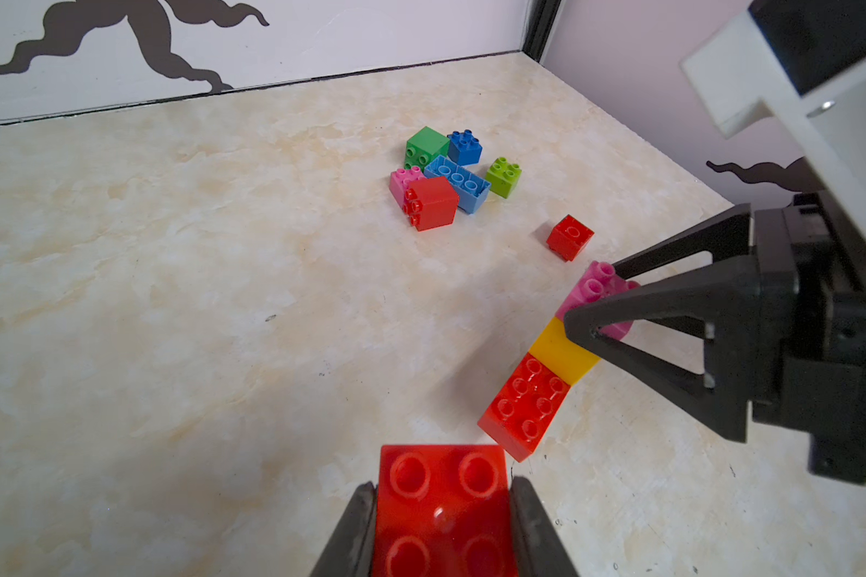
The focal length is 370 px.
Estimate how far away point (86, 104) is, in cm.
38.3
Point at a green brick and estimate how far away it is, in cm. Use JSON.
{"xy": [430, 143], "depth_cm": 38.4}
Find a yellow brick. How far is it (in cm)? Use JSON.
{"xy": [553, 349], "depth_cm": 21.3}
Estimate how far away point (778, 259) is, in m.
0.125
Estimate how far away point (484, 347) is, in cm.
29.2
